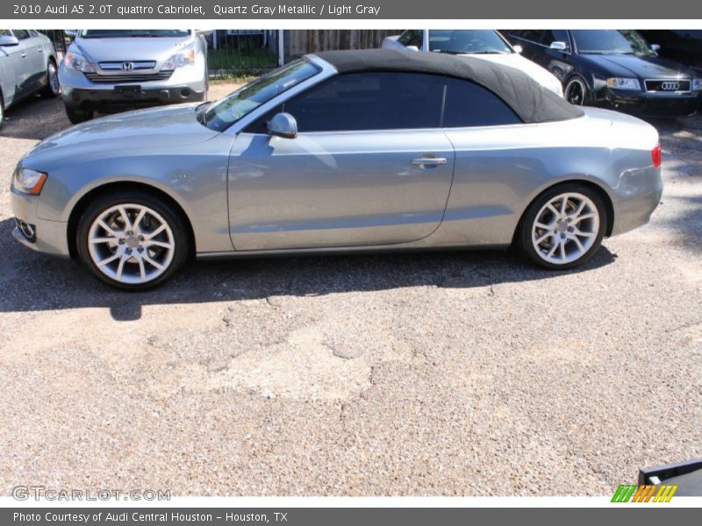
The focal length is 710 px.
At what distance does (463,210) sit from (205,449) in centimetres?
261

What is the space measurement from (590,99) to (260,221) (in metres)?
6.90

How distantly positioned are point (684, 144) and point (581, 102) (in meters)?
1.55

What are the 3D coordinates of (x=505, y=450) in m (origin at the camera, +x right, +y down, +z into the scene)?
(0.74, 0.90, 3.43)

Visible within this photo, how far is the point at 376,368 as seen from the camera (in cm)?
407

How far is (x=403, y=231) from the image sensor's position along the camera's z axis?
5059mm

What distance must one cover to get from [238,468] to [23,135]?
757 centimetres

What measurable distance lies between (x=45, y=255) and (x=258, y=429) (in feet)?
8.07

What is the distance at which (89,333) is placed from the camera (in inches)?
172

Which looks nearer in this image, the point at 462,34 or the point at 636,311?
the point at 636,311

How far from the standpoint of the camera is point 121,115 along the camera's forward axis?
5633 mm

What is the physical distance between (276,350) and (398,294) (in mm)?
1120

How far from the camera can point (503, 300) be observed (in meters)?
4.93

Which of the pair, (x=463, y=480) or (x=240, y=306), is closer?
(x=463, y=480)

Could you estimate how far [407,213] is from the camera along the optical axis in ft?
16.5

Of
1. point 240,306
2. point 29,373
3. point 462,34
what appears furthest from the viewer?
point 462,34

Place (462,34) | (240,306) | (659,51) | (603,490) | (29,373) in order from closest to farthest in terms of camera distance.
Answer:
(603,490), (29,373), (240,306), (462,34), (659,51)

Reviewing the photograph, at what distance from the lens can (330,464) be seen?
329 centimetres

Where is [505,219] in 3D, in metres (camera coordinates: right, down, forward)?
(1.12, -0.32, 5.17)

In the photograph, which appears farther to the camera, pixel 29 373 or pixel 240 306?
pixel 240 306

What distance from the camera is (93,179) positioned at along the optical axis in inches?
183

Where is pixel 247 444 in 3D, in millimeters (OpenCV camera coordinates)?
(-496, 869, 3400)

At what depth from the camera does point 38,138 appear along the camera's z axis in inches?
360
